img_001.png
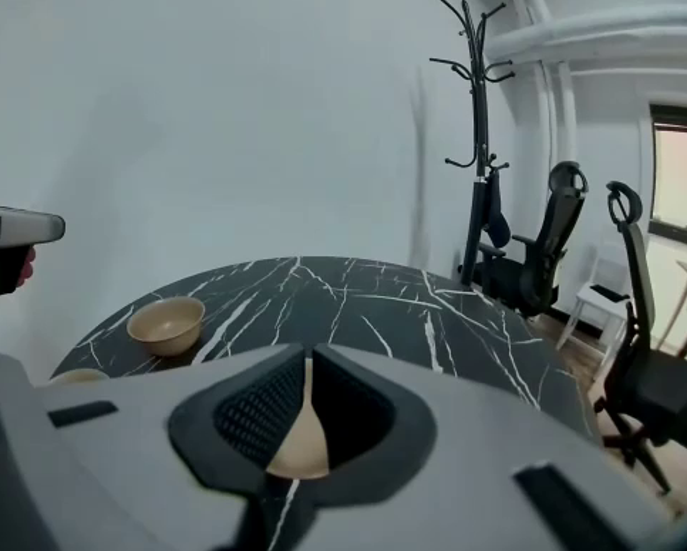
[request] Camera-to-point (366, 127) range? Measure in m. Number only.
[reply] 0.760
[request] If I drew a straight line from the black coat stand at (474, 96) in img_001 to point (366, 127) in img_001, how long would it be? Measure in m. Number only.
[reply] 0.448
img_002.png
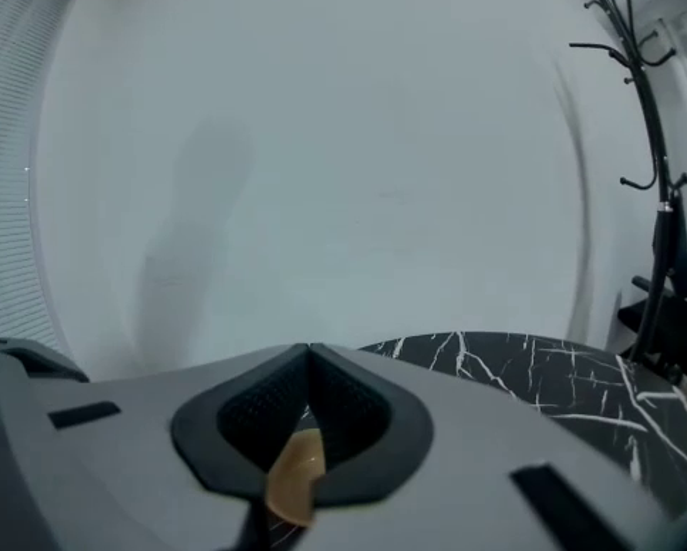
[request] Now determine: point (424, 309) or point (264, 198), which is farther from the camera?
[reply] point (424, 309)
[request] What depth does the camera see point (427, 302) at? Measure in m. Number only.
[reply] 0.648
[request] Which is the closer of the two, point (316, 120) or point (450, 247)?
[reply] point (316, 120)
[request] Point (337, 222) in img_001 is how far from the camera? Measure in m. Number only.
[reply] 0.856
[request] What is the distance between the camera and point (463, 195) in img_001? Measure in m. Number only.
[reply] 1.173
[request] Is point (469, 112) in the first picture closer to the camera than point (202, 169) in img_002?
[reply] No
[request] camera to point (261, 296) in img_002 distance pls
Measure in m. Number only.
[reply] 0.645
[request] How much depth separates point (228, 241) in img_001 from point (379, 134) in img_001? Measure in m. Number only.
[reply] 0.123
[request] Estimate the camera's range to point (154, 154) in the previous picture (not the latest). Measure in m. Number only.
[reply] 0.449
